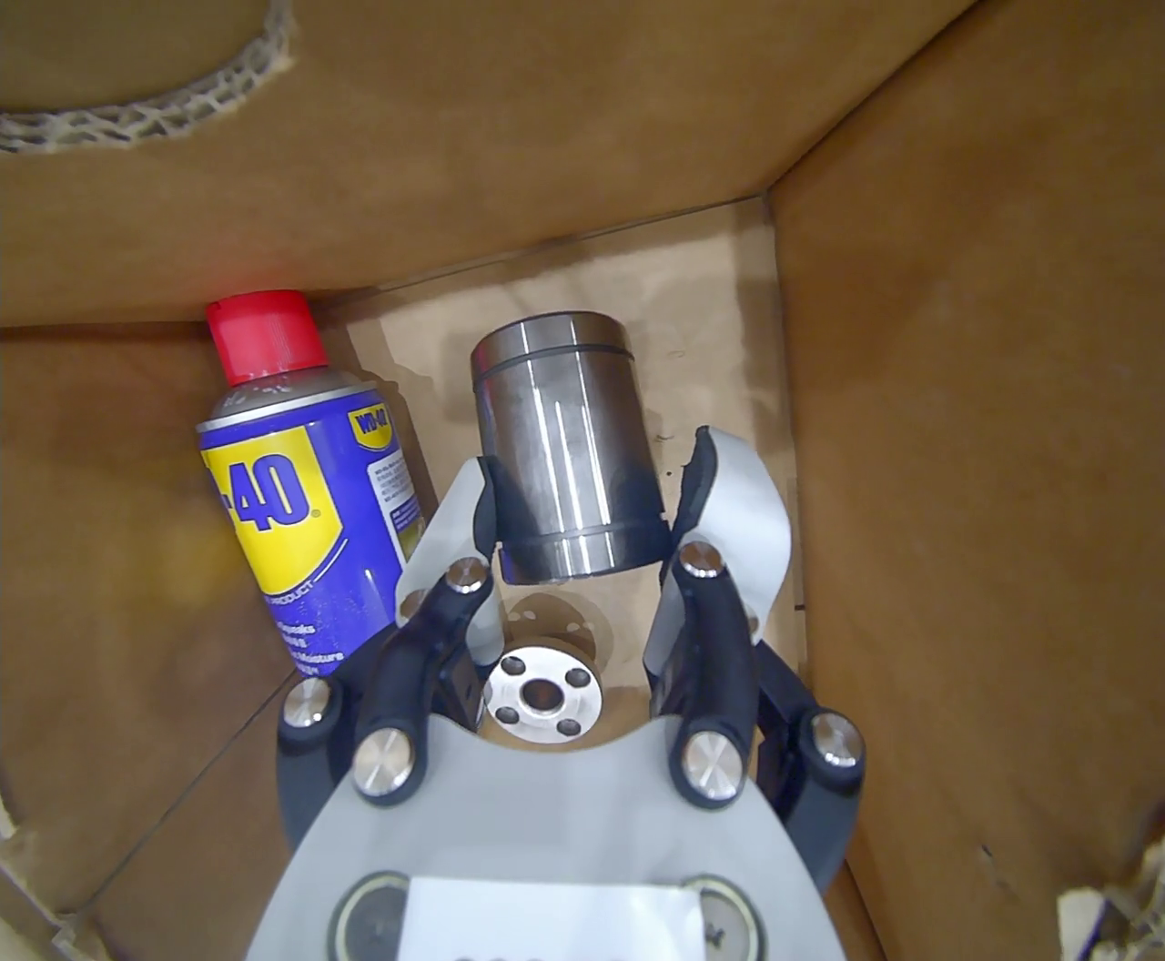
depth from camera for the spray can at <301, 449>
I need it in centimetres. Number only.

13.8

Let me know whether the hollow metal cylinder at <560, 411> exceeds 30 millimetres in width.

yes

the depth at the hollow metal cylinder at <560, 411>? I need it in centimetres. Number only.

10.8

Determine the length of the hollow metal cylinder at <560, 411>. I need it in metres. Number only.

0.067

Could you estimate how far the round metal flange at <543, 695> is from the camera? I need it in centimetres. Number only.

20.4

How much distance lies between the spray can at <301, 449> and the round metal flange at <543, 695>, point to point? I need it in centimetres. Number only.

15.1

